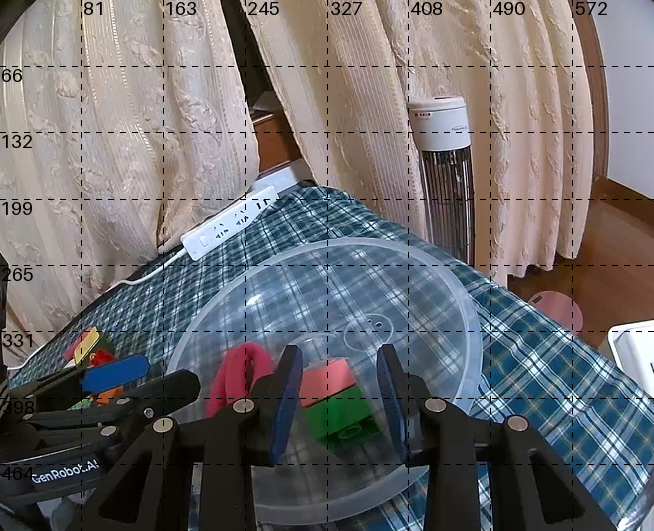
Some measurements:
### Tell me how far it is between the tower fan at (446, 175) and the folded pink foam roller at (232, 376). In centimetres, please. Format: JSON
{"value_cm": 51.7}

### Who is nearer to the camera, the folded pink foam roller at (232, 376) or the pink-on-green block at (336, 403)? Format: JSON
{"value": "pink-on-green block"}

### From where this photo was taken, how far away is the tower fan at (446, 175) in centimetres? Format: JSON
{"value_cm": 50.3}

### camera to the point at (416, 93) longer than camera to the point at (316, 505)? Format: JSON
{"value": true}

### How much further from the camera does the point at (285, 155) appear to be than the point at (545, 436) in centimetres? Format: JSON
{"value_cm": 45.3}

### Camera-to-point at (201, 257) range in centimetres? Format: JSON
{"value_cm": 42.7}

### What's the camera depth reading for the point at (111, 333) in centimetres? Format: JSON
{"value_cm": 33.9}

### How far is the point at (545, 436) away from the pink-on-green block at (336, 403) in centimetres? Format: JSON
{"value_cm": 11.7}

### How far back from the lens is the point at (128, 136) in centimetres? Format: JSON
{"value_cm": 35.6}

